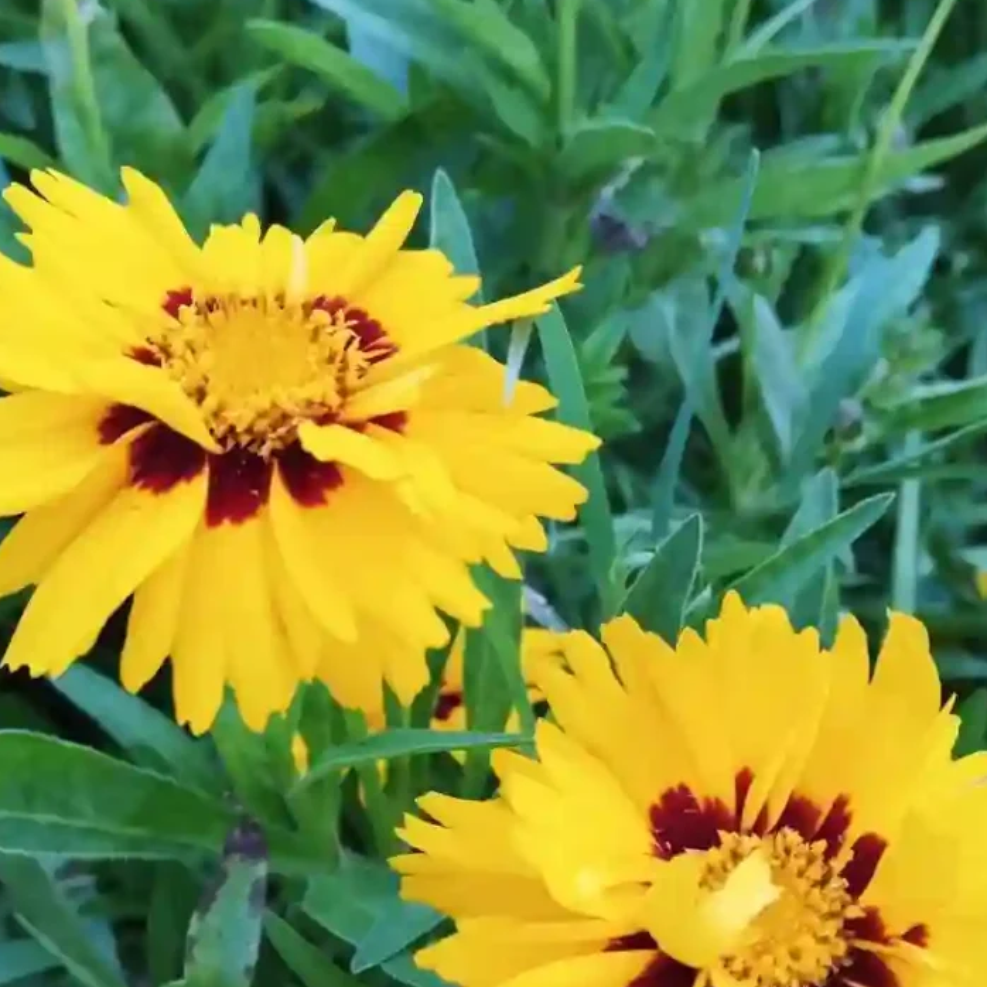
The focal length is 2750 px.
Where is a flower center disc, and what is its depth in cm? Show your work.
Location: (263, 366)
Edges: (157, 355), (362, 375)
Size in pixels = √((362 − 157)² + (375 − 355)²) = 206 px
Physical size ≈ 1.5 cm
Distance from the camera = focal length × physical size ÷ size in pixels = 2750 × 1.5 ÷ 206 = 20.0 cm
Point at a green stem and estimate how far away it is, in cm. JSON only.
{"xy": [885, 144], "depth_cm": 24.8}
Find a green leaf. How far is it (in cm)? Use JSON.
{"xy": [827, 181], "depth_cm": 27.1}
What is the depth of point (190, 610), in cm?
19.3
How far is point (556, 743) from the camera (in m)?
0.188
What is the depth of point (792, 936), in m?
0.193
